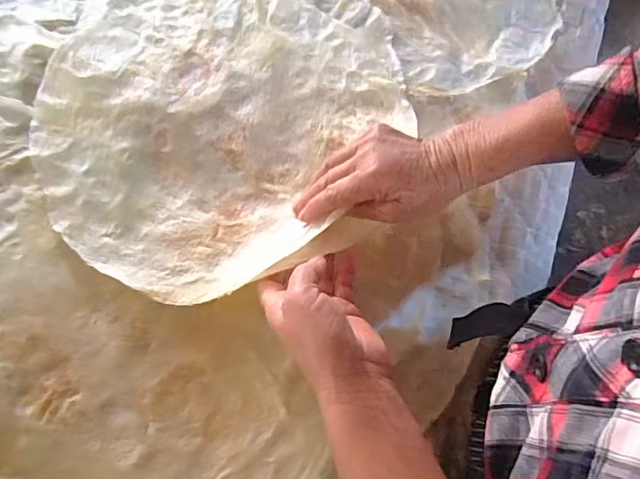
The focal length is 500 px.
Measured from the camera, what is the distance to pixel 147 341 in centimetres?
42.0

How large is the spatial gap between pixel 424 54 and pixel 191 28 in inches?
10.18

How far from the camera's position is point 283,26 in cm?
56.6

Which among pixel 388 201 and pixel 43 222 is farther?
pixel 43 222

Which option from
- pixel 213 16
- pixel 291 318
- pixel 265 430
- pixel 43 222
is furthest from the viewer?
pixel 213 16

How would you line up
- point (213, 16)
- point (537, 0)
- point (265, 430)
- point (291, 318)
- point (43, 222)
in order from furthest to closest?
point (537, 0)
point (213, 16)
point (43, 222)
point (265, 430)
point (291, 318)

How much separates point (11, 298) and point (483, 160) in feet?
1.334

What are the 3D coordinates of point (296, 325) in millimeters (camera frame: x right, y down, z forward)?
(-16, 58, 336)

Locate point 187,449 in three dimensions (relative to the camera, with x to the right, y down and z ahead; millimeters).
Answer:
(-105, 165, 392)

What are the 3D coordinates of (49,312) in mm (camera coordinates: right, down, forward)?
(-230, 62, 421)

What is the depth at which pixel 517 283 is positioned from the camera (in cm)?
46.7

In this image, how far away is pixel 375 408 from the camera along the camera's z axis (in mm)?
316

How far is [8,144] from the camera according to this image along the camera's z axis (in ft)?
1.547

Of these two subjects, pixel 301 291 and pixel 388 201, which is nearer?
pixel 301 291

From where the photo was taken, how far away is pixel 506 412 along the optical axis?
11.61 inches

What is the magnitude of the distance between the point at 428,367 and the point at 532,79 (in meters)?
0.350

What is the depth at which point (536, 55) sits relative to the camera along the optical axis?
0.576 m

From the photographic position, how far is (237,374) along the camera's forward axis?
0.412 metres

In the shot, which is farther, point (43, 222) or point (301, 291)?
point (43, 222)

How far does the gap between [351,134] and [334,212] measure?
129mm

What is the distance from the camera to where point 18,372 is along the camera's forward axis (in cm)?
40.0

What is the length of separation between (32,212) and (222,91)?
0.215 metres

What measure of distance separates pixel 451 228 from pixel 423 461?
0.775ft
